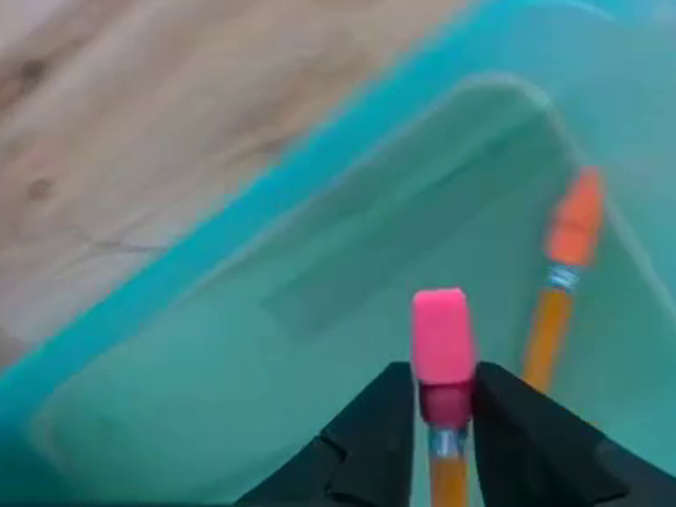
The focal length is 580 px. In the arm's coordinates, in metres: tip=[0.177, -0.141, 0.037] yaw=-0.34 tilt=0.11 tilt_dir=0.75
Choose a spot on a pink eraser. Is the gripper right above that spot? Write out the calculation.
Pink eraser: pixel (443, 356)
Spot straight below the gripper: (452, 391)
Gap right in the image ≈ -0.002 m
Gap up in the image ≈ 0.010 m
Image right, in the arm's axes = (cos(yaw), sin(yaw)) = (cos(-0.34), sin(-0.34)) = (0.943, -0.333)
Image up, in the arm's axes = (-sin(yaw), cos(yaw)) = (0.333, 0.943)
Move = gap right * image right + gap up * image up = -0.002 * (0.943, -0.333) + 0.010 * (0.333, 0.943) = (0.001, 0.010) m
New position = tip + move = (0.177, -0.141) + (0.001, 0.010) = (0.178, -0.131) m
Length of the move = sqrt(0.001^2 + 0.010^2) = 0.010 m
Lined up (within 0.02 m)? 0.010 < 0.02, so yes
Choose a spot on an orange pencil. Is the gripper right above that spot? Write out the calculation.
Orange pencil: pixel (575, 232)
Spot straight below the gripper: (452, 391)
Gap right in the image ≈ 0.040 m
Gap up in the image ≈ 0.023 m
Image right, in the arm's axes = (cos(yaw), sin(yaw)) = (cos(-0.34), sin(-0.34)) = (0.943, -0.333)
Image up, in the arm's axes = (-sin(yaw), cos(yaw)) = (0.333, 0.943)
Move = gap right * image right + gap up * image up = 0.040 * (0.943, -0.333) + 0.023 * (0.333, 0.943) = (0.045, 0.008) m
New position = tip + move = (0.177, -0.141) + (0.045, 0.008) = (0.222, -0.133) m
Length of the move = sqrt(0.045^2 + 0.008^2) = 0.046 m
Lined up (within 0.02 m)? 0.046 >= 0.02, so no
